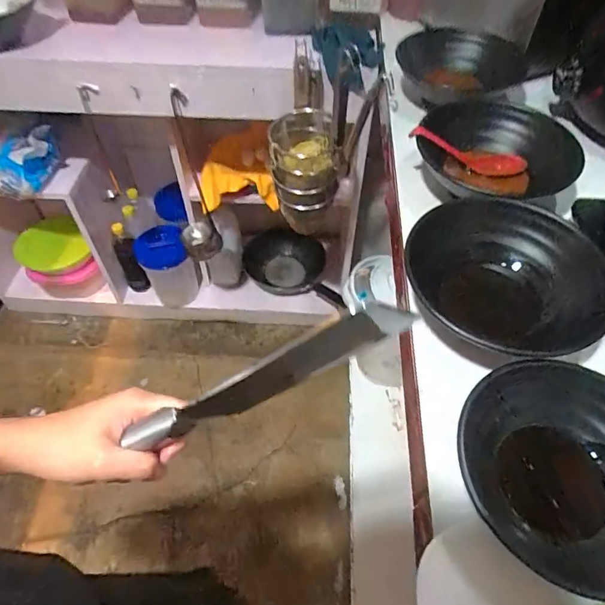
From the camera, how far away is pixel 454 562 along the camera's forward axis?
0.35 m

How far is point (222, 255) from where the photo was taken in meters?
1.46

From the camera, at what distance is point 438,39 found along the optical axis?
711mm

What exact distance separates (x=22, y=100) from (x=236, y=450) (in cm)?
100.7

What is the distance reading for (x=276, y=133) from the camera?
89.2 cm

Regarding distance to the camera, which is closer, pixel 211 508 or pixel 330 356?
pixel 211 508

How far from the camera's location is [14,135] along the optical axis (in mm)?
1047

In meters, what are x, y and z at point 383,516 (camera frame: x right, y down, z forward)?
(0.231, 0.612, 1.282)

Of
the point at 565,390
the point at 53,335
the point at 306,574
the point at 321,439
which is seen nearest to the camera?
the point at 565,390

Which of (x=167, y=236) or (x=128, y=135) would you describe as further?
(x=167, y=236)

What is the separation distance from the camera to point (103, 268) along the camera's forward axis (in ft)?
4.71

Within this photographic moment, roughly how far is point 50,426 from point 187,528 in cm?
104.3

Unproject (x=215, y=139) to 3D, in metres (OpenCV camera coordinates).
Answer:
(-0.252, -0.470, 1.292)

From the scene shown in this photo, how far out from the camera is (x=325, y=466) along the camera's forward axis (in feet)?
4.18

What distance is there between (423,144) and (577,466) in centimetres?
40.0

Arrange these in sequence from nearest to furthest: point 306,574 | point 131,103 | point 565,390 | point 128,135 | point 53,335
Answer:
1. point 565,390
2. point 131,103
3. point 128,135
4. point 306,574
5. point 53,335

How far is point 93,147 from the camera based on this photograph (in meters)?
1.09

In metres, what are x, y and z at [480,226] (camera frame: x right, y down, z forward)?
(0.188, -0.081, 0.474)

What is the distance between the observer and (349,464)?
1.26 metres

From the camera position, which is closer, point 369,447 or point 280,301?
point 369,447

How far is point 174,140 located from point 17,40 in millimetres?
509

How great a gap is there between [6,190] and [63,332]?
57.3 centimetres

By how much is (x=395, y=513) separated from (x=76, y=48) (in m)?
1.35
